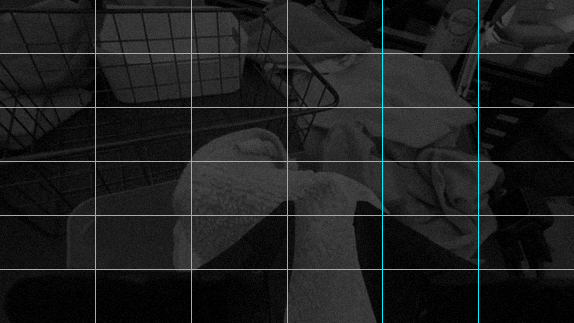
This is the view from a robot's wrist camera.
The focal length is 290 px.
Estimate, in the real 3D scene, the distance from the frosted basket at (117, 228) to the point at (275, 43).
Close to 36.2 cm.

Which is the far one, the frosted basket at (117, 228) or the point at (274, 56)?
The point at (274, 56) is further.

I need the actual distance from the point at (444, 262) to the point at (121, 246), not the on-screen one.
roughly 27.1 cm

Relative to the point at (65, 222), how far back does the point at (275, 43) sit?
Looks like 20.4 cm.

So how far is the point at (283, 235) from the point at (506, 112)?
Somewhere around 79.8 cm.

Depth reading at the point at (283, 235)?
The depth is 7.7 cm.

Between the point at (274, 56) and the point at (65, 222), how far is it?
I get 35.8 cm.

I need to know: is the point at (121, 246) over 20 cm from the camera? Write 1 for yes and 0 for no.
1

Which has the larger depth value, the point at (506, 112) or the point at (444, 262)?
The point at (506, 112) is the more distant one.

